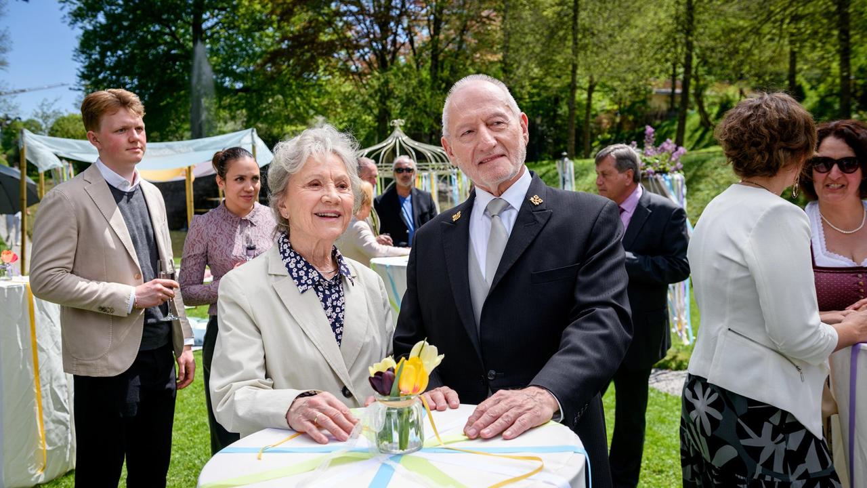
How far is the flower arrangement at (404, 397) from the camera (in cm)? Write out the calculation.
Edge pixels: (416, 342), (410, 453)
Real size ~ 28.7 cm
Apparent size = sqrt((416 - 410)**2 + (453 - 342)**2) = 111 px
Focal length ~ 600 px
Depth = focal length * real size / apparent size = 600 * 28.7 / 111 = 155.1 cm
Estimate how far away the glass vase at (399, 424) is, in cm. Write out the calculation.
Edge pixels: (400, 396), (400, 454)
Real size ~ 14.9 cm
Apparent size = 454 - 396 = 58 px
Depth = focal length * real size / apparent size = 600 * 14.9 / 58 = 154.1 cm
